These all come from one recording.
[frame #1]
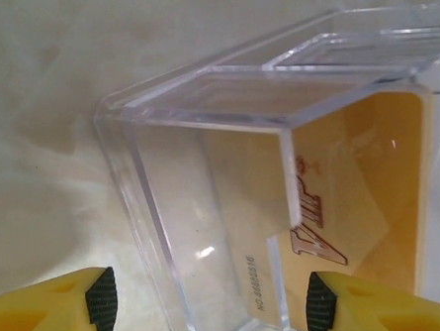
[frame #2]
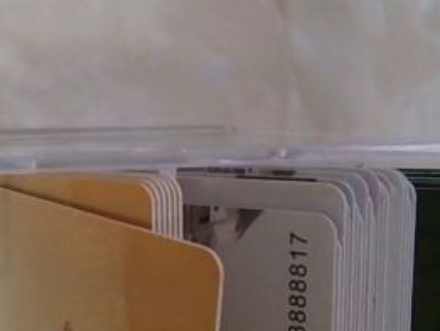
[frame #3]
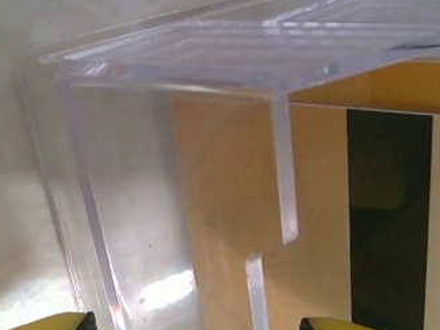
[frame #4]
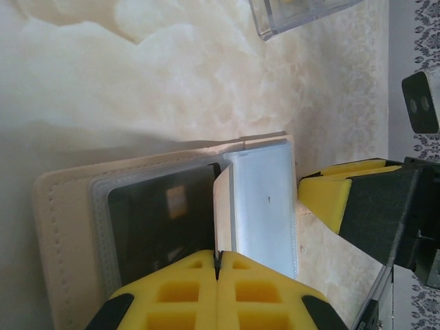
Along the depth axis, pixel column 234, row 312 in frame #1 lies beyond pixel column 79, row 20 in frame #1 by 6.6 centimeters.
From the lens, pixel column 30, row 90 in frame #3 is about 9.0 centimeters away.
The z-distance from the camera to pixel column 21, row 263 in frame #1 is 9.4 centimeters.
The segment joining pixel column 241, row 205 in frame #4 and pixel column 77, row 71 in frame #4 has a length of 9.5 centimeters.
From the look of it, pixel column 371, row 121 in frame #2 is 18.6 centimeters from the camera.
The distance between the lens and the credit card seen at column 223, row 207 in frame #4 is 12.6 centimeters.
